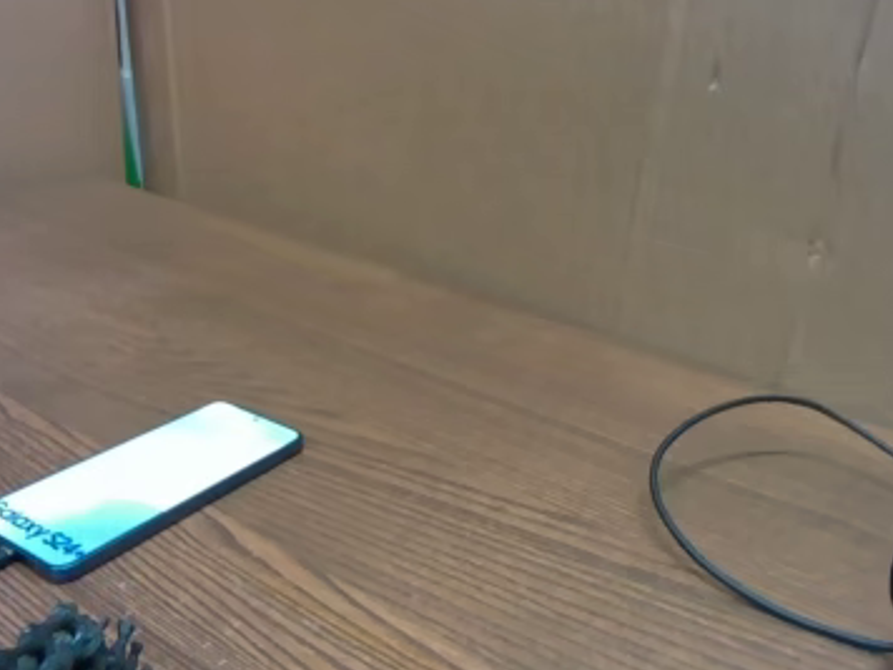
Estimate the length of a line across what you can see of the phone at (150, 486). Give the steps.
Real span ≈ 15.4 cm
Endpoints: (13, 548), (285, 427)
Span in pixels = √((285 - 13)² + (548 - 427)²) = 298 px
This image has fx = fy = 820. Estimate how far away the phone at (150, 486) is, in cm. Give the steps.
Depth = focal length × real span / span in pixels = 820 × 15.4 / 298 = 42.4 cm
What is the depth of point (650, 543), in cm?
44.0
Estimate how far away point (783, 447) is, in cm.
55.7
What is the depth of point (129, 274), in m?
0.732
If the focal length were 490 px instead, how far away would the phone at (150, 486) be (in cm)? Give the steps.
Depth = focal length × real span / span in pixels = 490 × 15.4 / 298 = 25.3 cm
